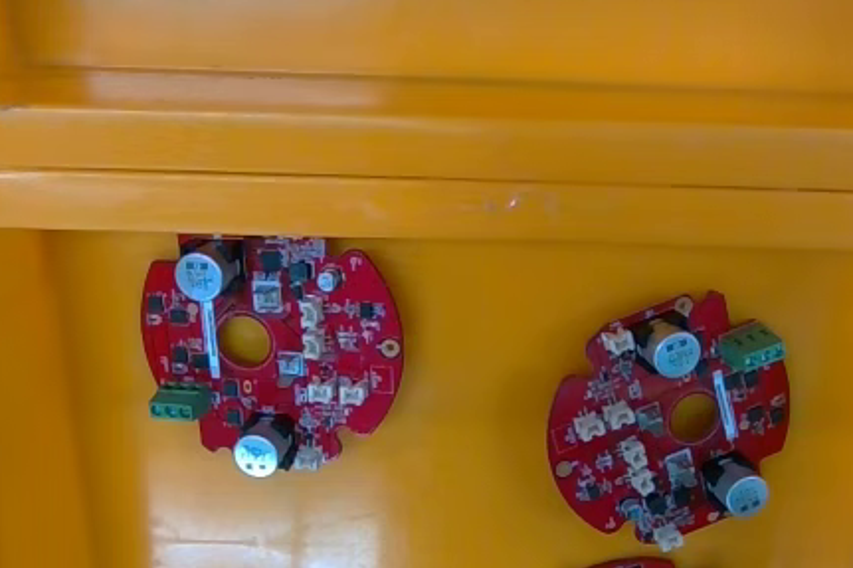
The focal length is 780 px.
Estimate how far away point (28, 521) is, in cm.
25.4
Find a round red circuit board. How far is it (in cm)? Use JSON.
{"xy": [616, 444], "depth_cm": 26.9}
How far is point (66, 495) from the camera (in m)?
0.28
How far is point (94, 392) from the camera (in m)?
0.28
